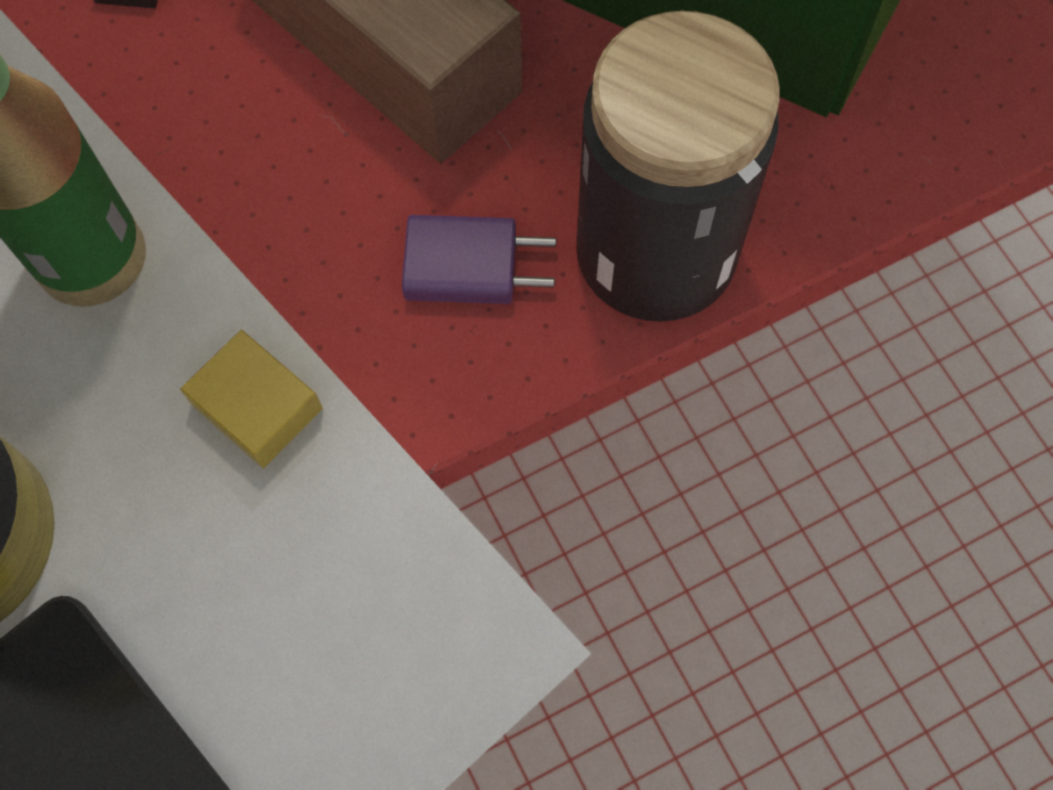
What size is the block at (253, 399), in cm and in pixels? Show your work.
Physical size ≈ 4.6 cm
Edges: (210, 360), (295, 436)
Size in pixels = √((295 − 210)² + (436 − 360)²) = 114 px
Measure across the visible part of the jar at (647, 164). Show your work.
Physical size ≈ 6.6 cm
Edges: (581, 161), (766, 171)
Size in pixels = √((766 − 581)² + (171 − 161)²) = 185 px
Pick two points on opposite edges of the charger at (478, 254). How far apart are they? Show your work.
Physical size ≈ 3.7 cm
Edges: (477, 302), (480, 217)
Size in pixels = √((480 − 477)² + (302 − 217)²) = 85 px
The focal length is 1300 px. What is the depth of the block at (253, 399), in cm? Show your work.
Depth = focal length × physical size ÷ size in pixels = 1300 × 4.6 ÷ 114 = 52.5 cm
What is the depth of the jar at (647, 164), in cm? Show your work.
Depth = focal length × physical size ÷ size in pixels = 1300 × 6.6 ÷ 185 = 46.4 cm
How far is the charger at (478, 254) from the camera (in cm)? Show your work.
Depth = focal length × physical size ÷ size in pixels = 1300 × 3.7 ÷ 85 = 56.6 cm
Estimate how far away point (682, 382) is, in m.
1.283
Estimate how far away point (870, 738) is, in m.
1.162
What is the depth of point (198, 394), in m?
0.522
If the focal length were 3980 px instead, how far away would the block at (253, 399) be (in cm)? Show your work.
Depth = focal length × physical size ÷ size in pixels = 3980 × 4.6 ÷ 114 = 160.6 cm
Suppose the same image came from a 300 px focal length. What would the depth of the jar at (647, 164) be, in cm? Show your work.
Depth = focal length × physical size ÷ size in pixels = 300 × 6.6 ÷ 185 = 10.7 cm
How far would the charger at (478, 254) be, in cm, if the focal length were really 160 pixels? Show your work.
Depth = focal length × physical size ÷ size in pixels = 160 × 3.7 ÷ 85 = 7.0 cm
